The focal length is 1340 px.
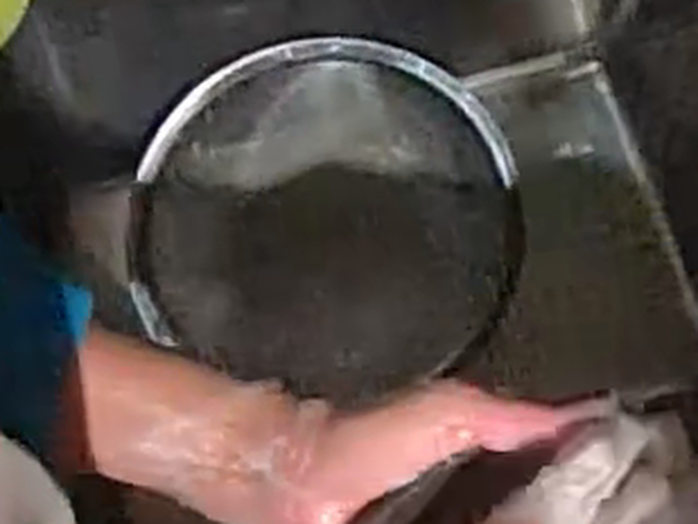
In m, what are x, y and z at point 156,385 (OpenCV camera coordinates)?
(-0.069, 0.045, 0.482)

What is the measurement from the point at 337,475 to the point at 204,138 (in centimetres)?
39.5

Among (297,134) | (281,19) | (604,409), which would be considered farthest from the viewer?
(297,134)

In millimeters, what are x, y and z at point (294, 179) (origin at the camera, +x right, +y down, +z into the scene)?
(-34, -52, 844)

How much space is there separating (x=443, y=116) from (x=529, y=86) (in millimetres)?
108

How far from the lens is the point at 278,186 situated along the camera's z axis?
0.849 m

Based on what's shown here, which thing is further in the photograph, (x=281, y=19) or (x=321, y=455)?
(x=281, y=19)

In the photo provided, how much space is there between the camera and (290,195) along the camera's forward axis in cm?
85.2

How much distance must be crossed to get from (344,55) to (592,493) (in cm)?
39.5

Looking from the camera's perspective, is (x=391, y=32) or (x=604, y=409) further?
(x=391, y=32)

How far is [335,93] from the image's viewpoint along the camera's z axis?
31.62 inches

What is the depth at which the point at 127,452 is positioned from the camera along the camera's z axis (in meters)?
0.484

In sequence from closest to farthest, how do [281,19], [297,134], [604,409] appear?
[604,409]
[281,19]
[297,134]

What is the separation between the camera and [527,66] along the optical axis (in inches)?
34.98

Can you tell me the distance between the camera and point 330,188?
2.778ft

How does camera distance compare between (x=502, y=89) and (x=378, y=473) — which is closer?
(x=378, y=473)

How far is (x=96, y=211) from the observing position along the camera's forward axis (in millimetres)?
864

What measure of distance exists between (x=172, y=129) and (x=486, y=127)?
0.612 feet

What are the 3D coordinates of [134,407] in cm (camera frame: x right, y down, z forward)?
(-7.8, 5.3, 48.2)

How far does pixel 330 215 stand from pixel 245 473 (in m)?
0.388

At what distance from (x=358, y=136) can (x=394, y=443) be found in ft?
1.233

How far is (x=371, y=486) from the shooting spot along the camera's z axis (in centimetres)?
47.8

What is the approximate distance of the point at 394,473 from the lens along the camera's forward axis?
1.558 feet
